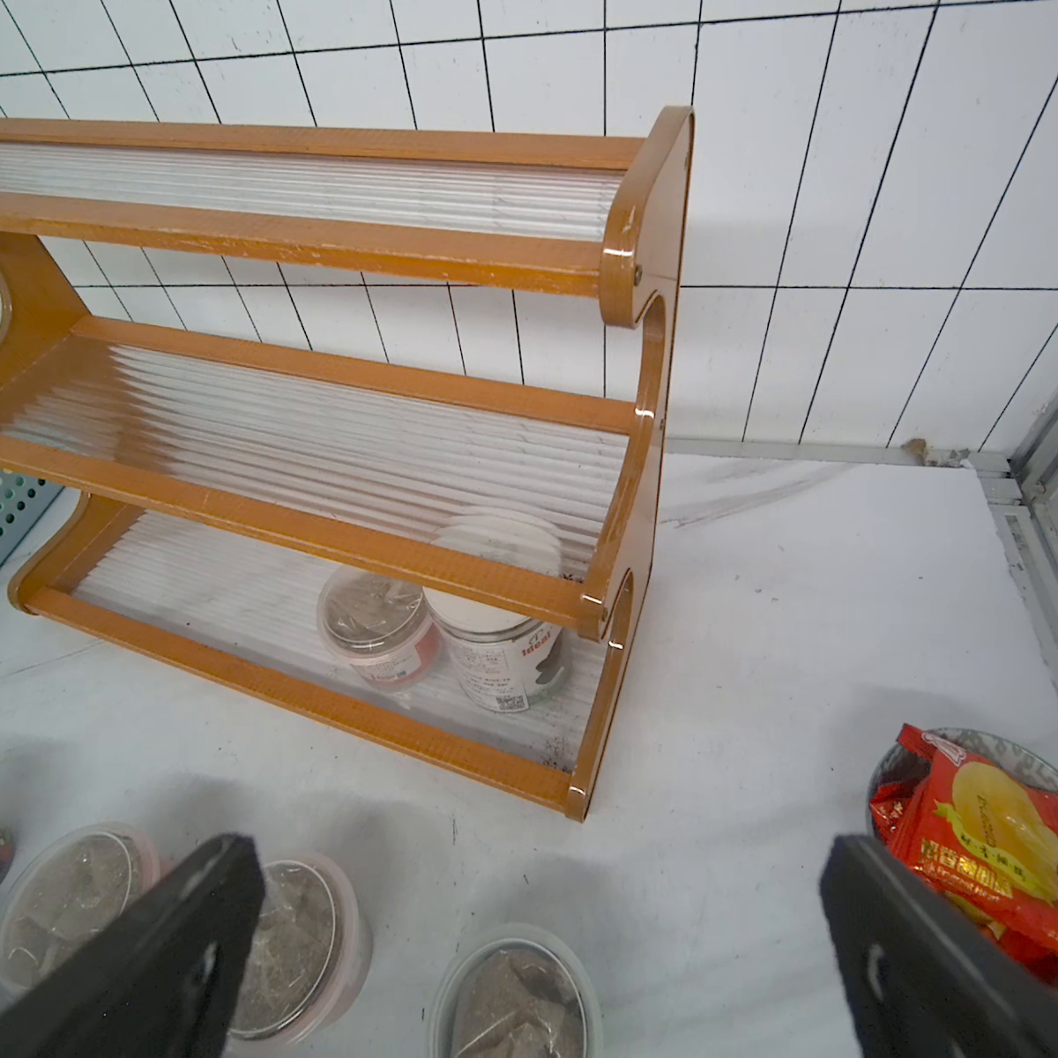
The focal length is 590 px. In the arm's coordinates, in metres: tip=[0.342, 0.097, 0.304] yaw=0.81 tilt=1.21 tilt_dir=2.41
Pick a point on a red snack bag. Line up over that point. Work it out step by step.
Red snack bag: at (1008, 846)
Spot straight below the gripper: (581, 1020)
Offset right in the image ≈ 0.207 m
Offset up in the image ≈ 0.061 m
Image right, in the arm's axes = (cos(yaw), sin(yaw)) = (cos(0.81), sin(0.81)) = (0.689, 0.724)
Image up, in the arm's axes = (-sin(yaw), cos(yaw)) = (-0.724, 0.689)
Move = offset right * image right + offset up * image up = 0.207 * (0.689, 0.724) + 0.061 * (-0.724, 0.689) = (0.098, 0.192) m
Target = tip + move = (0.342, 0.097) + (0.098, 0.192) = (0.440, 0.289) m
Length of the move = sqrt(0.098^2 + 0.192^2) = 0.216 m
Lined up to begin with (within 0.02 m)? 0.216 >= 0.02, so no
